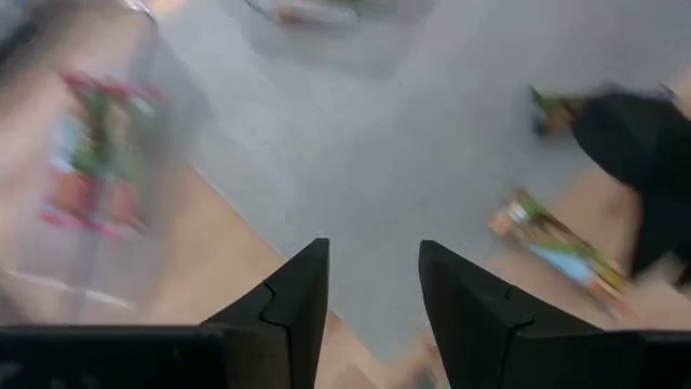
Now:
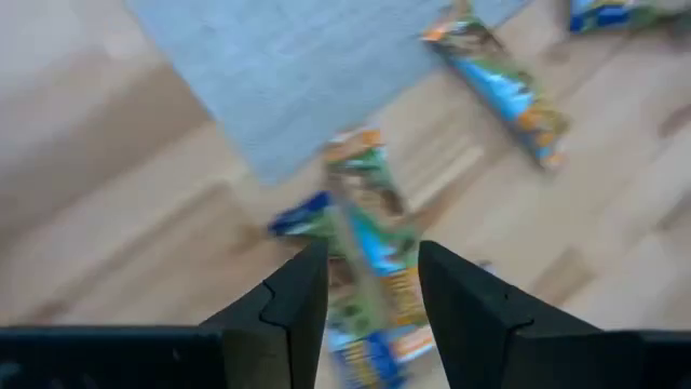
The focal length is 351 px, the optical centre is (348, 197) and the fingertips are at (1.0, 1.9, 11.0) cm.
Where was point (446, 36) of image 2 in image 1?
[513, 228]
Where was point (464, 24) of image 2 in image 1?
[527, 216]
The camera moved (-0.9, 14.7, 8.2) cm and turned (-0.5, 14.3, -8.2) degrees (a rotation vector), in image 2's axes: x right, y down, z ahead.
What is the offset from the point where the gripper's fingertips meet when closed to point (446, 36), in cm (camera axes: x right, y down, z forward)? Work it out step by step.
In image 1: (513, 228)
Lens distortion: small
With the camera's turn undone = (513, 228) rotated by (0.5, -14.3, 8.2) degrees = (410, 238)
Disparity in y = 238 − 36 = 202 px
Pixels from centre = 238 − 197 = 41 px
Depth = (focal length × move down − pixels from centre × move ahead) ÷ disparity = (351 × 14.7 − 41 × 8.2) ÷ 202 = (5159.7 − 336.2) ÷ 202 = 4823.5 ÷ 202 = 23.9 cm
Right of the camera ≈ 6.8 cm
Down from the camera ≈ -11.1 cm
From the fingertips = (right, down, depth) − fingertips = (6.8, -11.1, 23.9) − (1.0, 1.9, 11.0) = (5.8, -13.0, 12.9) cm
Would closing now pinch that exact spot? no
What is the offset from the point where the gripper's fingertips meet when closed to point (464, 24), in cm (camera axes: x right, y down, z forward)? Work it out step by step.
In image 1: (527, 216)
Lens distortion: small
With the camera's turn undone = (527, 216) rotated by (0.5, -14.3, 8.2) degrees = (424, 229)
Disparity in y = 229 − 24 = 205 px
Pixels from centre = 229 − 197 = 32 px
Depth = (focal length × move down − pixels from centre × move ahead) ÷ disparity = (351 × 14.7 − 32 × 8.2) ÷ 205 = (5159.7 − 262.4) ÷ 205 = 4897.3 ÷ 205 = 23.9 cm
Right of the camera ≈ 8.0 cm
Down from the camera ≈ -11.9 cm
From the fingertips = (right, down, depth) − fingertips = (8.0, -11.9, 23.9) − (1.0, 1.9, 11.0) = (7.0, -13.8, 12.9) cm
Would closing now pinch that exact spot? no
